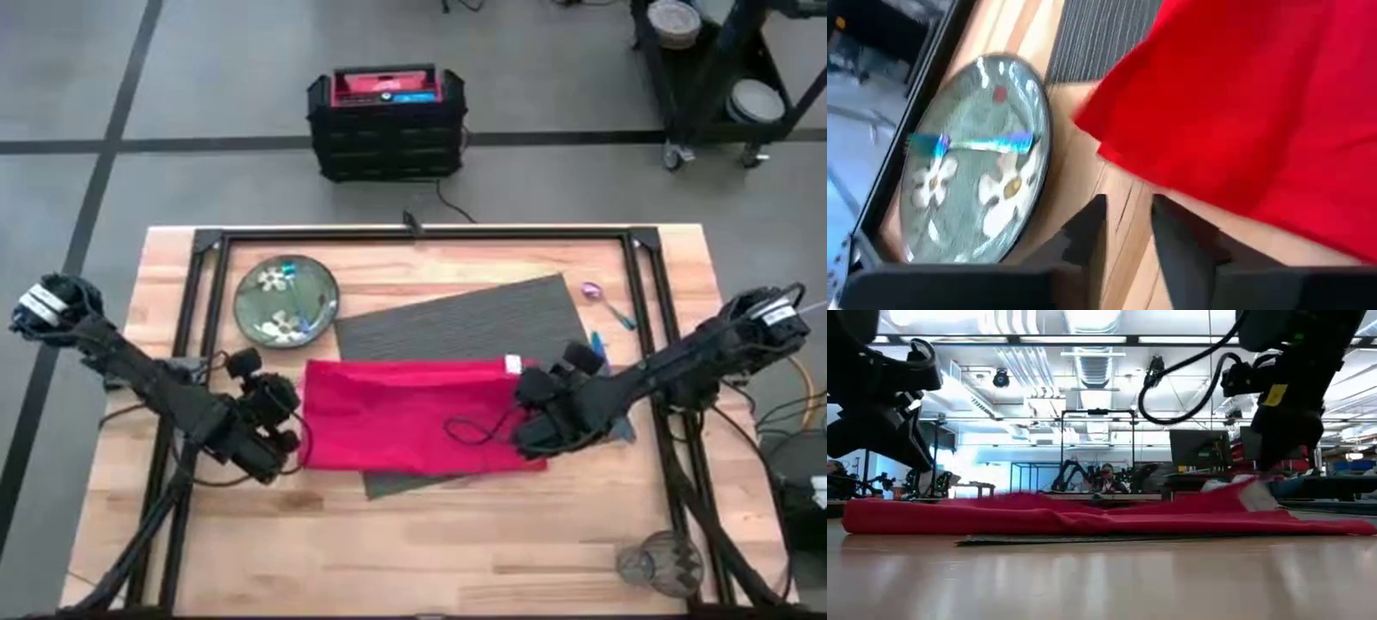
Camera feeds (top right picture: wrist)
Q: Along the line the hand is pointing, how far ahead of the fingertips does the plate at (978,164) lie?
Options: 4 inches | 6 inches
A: 6 inches
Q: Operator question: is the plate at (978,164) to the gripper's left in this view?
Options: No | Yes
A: Yes
